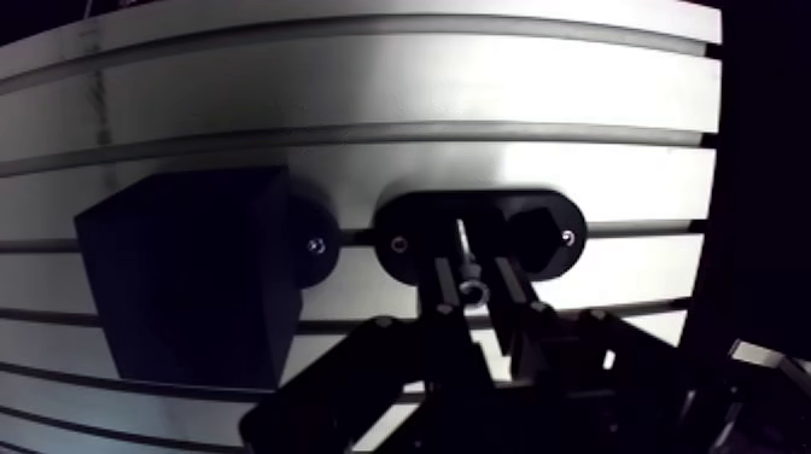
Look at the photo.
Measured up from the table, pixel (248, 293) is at 2.8 inches.
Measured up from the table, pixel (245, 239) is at 2.7 inches.
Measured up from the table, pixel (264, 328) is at 2.8 inches.
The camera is 8.3 inches above the table.
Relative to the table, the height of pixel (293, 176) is 0.0 inches.
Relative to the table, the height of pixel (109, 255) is 2.8 inches.
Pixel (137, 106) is 0.0 inches above the table.
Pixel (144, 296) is 2.8 inches above the table.
